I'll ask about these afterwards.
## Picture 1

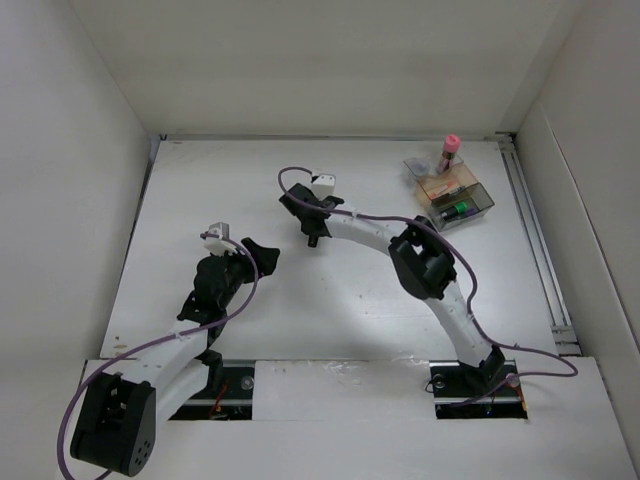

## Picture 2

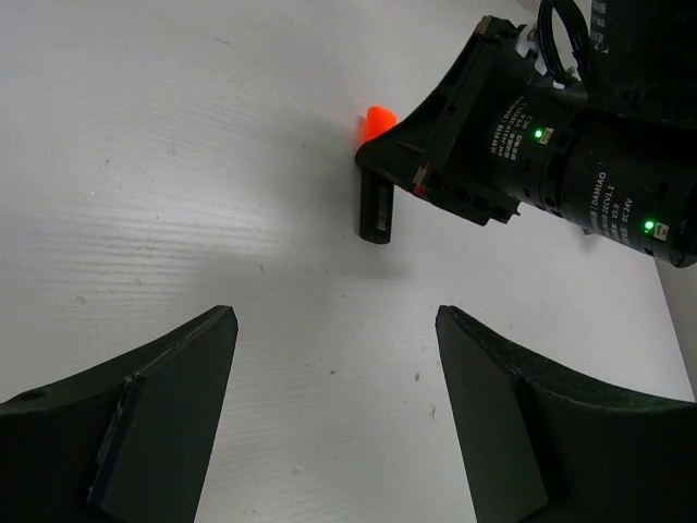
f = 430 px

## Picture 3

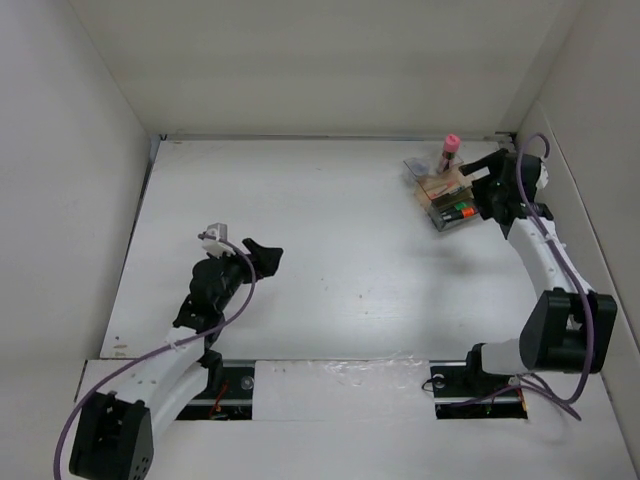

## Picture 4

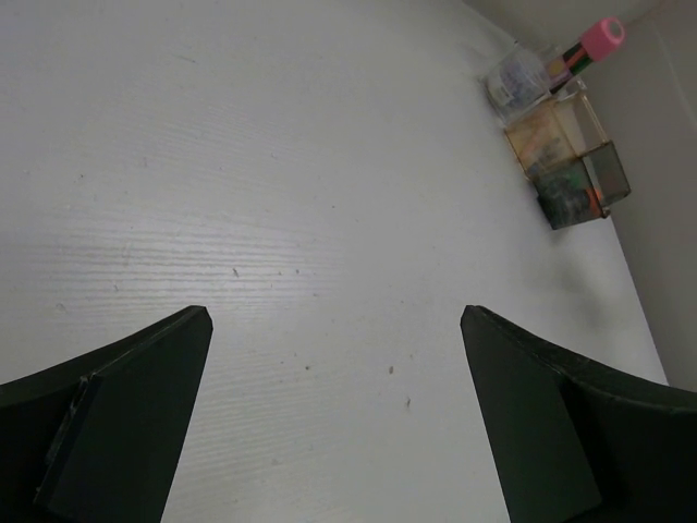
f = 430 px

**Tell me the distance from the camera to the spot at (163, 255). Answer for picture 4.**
About 22.6 cm.

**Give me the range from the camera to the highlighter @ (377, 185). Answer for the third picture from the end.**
About 29.5 cm.

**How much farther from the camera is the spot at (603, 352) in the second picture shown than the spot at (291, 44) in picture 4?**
12.6 cm.

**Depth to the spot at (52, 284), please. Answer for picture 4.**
About 19.0 cm.

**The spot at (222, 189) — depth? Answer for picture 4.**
About 26.1 cm.

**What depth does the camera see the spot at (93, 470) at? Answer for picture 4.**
About 8.0 cm.

